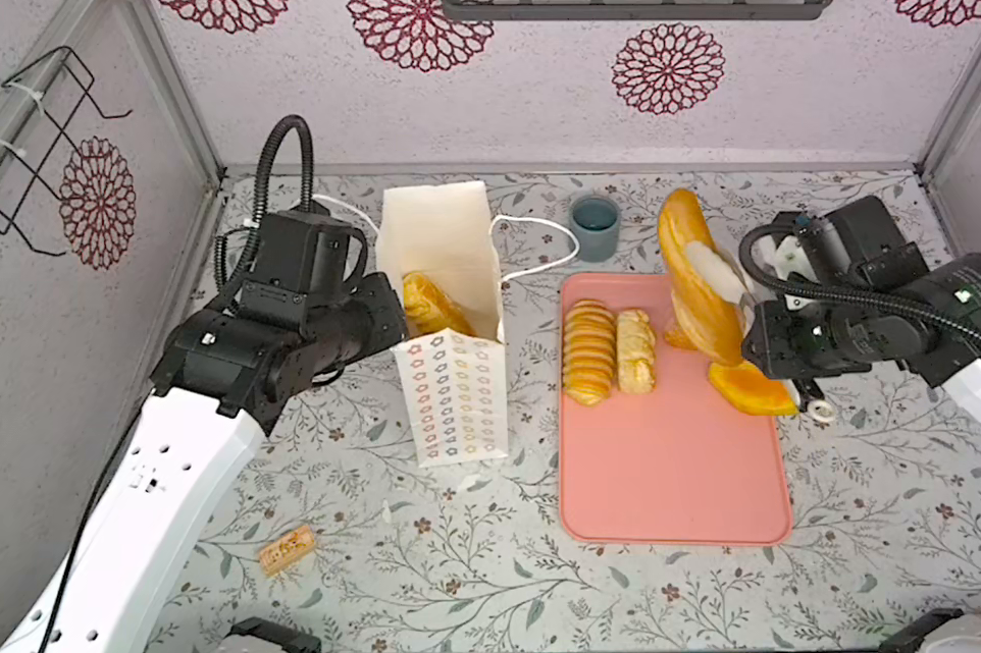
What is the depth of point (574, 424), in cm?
94.9
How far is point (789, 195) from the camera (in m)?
1.214
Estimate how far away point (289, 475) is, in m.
0.914
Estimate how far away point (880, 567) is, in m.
0.845
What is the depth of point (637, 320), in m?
0.992
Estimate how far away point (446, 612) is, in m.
0.818
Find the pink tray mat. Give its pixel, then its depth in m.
(671, 461), 0.897 m
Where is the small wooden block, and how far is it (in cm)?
(300, 543), 84.6 cm
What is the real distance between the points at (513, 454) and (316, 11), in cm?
65.6
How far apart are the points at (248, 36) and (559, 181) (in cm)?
51.4
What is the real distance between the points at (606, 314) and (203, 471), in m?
0.636
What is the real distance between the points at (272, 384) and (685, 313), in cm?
47.0
